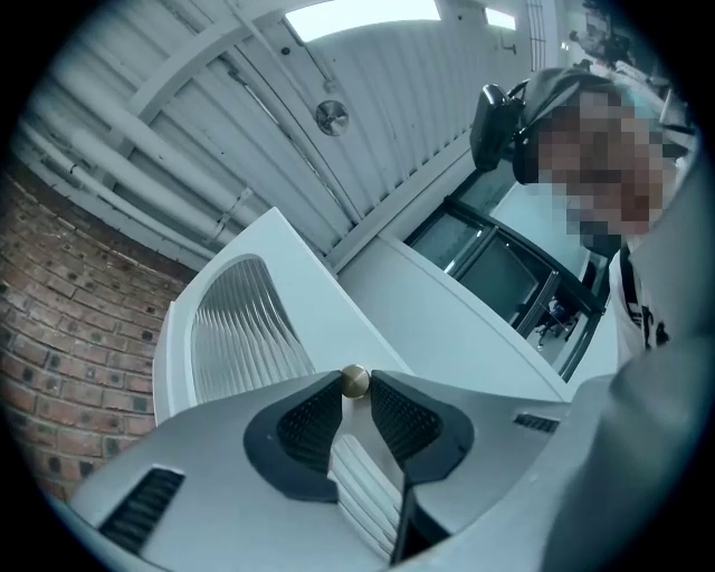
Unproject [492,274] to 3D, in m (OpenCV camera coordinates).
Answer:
(1.332, -0.113, 1.411)

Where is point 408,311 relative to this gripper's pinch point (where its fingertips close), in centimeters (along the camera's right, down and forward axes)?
(39.5, 15.1, 119.4)

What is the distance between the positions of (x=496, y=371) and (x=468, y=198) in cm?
200.9

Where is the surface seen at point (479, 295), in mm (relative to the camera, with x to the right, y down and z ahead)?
(1157, 94, 1394)

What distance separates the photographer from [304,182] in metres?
1.159

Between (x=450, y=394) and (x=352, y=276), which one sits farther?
(x=352, y=276)

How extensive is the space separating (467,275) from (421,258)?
55.5 centimetres

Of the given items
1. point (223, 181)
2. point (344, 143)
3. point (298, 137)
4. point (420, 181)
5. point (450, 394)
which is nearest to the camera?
point (450, 394)

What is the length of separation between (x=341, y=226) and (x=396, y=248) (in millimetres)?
597

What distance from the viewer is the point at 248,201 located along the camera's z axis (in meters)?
0.998

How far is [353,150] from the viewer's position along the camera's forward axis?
3.839 ft

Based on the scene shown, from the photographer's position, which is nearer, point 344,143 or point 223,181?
point 223,181

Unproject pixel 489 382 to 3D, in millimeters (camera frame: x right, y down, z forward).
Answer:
(890, 656, 869)

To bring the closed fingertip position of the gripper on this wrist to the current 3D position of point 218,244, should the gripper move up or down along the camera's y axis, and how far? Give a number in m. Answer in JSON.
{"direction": "up", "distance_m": 0.274}

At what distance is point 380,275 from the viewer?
5.027ft

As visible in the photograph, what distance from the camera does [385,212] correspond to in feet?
5.453

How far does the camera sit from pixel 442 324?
1.156 metres

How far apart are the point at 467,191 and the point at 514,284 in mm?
1358

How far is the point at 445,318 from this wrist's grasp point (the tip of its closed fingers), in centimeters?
125.1

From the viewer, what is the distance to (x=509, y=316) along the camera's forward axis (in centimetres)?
122.1

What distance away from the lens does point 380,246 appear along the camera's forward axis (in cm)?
165.5

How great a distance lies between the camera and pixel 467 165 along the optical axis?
1718 millimetres

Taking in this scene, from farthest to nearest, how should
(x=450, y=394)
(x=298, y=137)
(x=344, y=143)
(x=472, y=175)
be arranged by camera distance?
(x=472, y=175) > (x=344, y=143) > (x=298, y=137) > (x=450, y=394)

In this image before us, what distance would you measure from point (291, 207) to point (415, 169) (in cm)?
146.0

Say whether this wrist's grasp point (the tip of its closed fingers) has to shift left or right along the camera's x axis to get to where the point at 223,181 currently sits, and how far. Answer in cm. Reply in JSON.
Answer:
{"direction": "left", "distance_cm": 87.0}

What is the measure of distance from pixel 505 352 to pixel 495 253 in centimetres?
106.1
